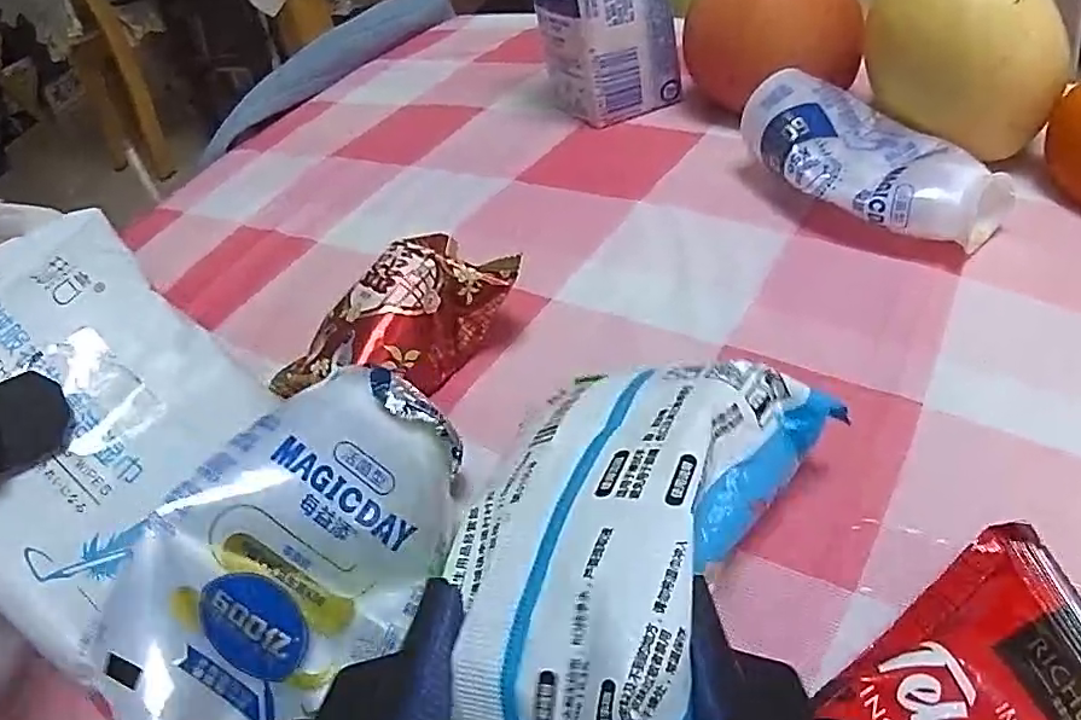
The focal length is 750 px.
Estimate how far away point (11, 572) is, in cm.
12.2
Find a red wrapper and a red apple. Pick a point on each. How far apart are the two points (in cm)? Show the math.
Red wrapper: at (419, 315), depth ~ 19.1 cm
Red apple: at (767, 10), depth ~ 24.1 cm
Gap across the image ~ 16.7 cm
Depth gap = 24.1 - 19.1 = 5.0 cm
Straight-line distance = sqrt(gap across the image**2 + depth gap**2) = sqrt(16.7**2 + 5.0**2) = 17.4 cm
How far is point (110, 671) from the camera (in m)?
0.12
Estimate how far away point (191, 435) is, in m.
0.15
